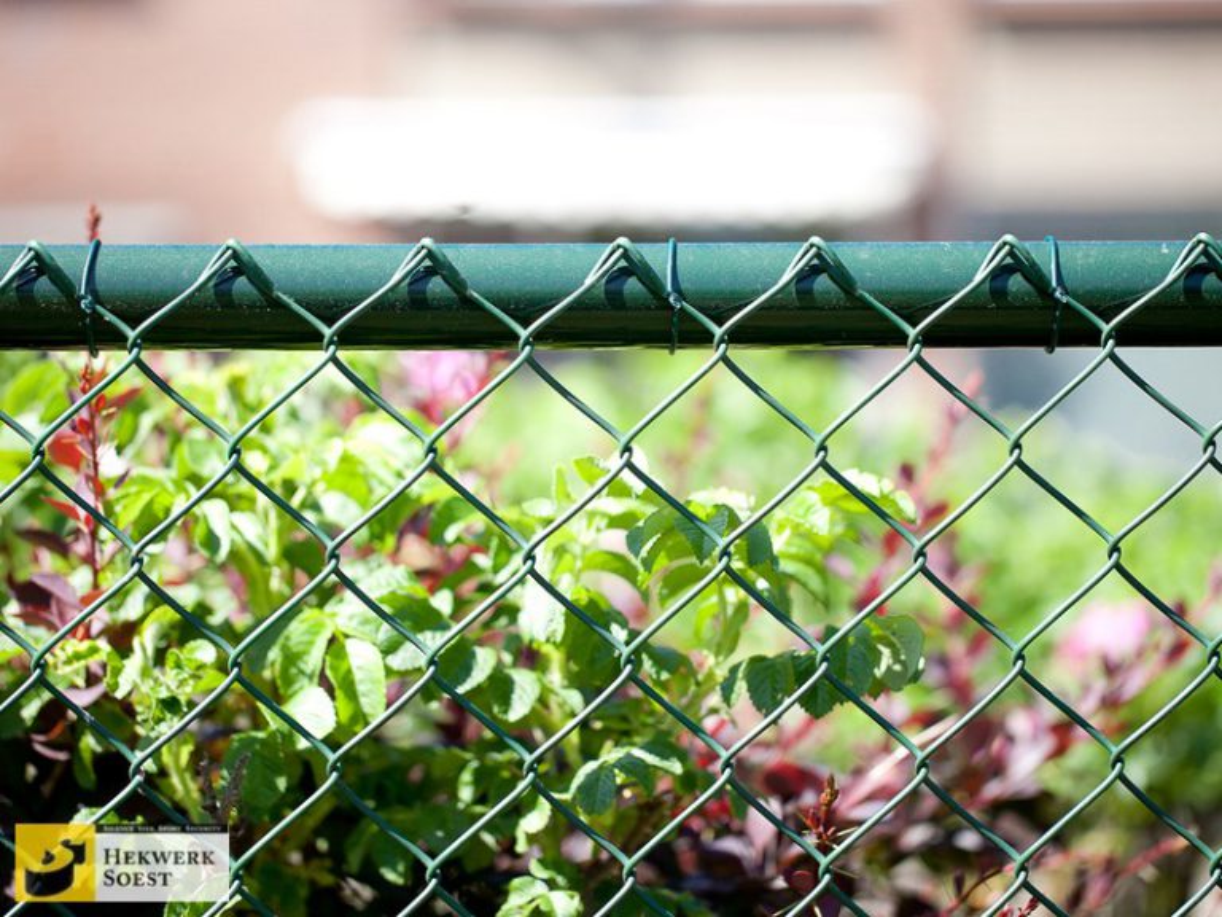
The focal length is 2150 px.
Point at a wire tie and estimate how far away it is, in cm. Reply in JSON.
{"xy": [1055, 293], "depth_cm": 91.1}
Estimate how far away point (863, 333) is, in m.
0.914
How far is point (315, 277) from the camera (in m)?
0.892
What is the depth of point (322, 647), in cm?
93.1
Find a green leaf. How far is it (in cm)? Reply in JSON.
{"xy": [357, 680], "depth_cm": 92.2}
